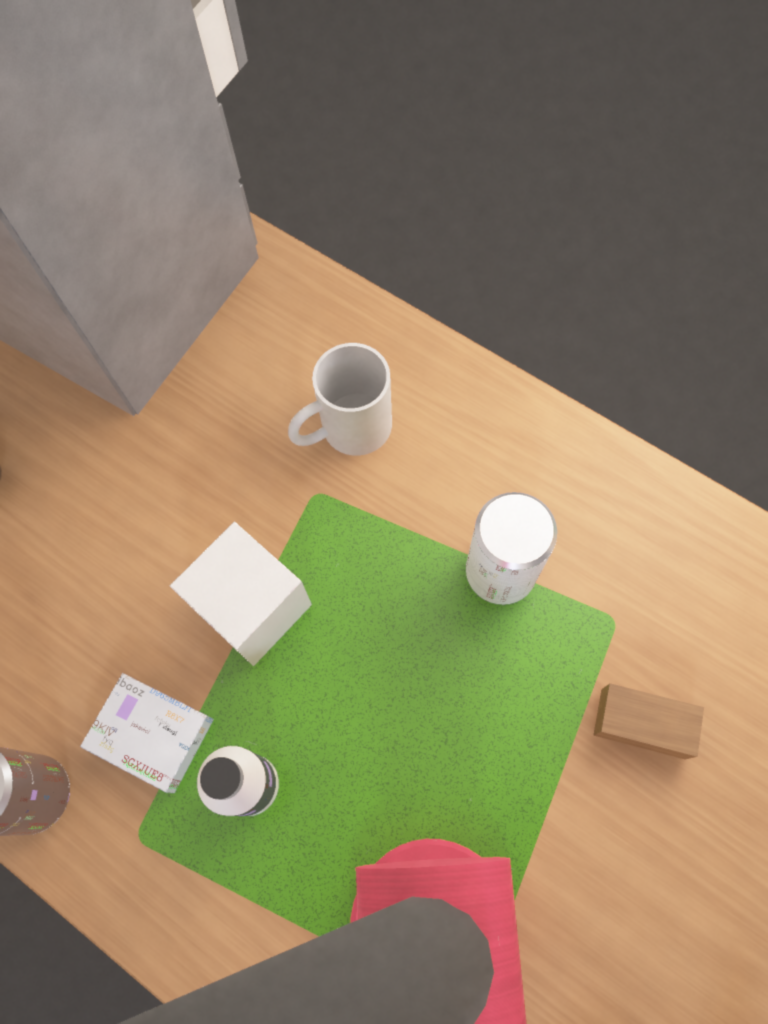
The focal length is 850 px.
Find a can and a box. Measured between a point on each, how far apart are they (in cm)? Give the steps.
Can: at (510, 547), depth ~ 67.1 cm
Box: at (243, 593), depth ~ 70.6 cm
Difference across the image ~ 22.1 cm
Depth difference = 70.6 - 67.1 = 3.5 cm
Distance = sqrt(difference across the image**2 + depth difference**2) = sqrt(22.1**2 + 3.5**2) = 22.4 cm
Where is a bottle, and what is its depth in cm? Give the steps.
Location: (237, 782)
Edge pixels: (238, 747), (238, 815)
Span in the image = 815 - 747 = 68 px
Physical span ~ 5.0 cm
Depth = focal length * physical span / span in the image = 850 * 5.0 / 68 = 62.5 cm
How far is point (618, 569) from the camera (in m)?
0.79
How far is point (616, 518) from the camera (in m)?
0.81
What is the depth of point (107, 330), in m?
0.74
